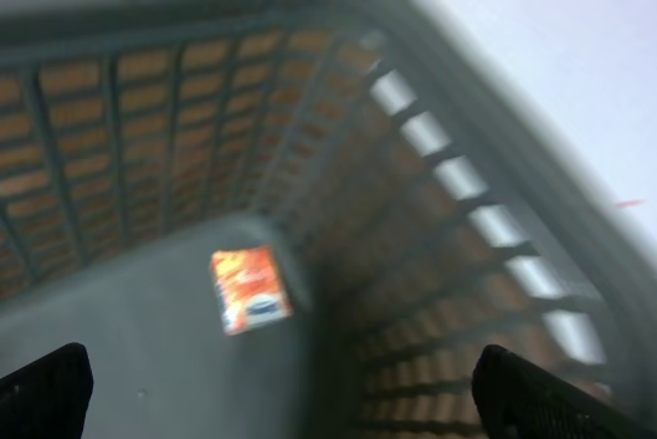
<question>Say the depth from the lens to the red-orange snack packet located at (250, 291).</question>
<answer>36.3 centimeters</answer>
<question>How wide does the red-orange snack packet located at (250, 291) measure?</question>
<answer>5.8 centimeters</answer>
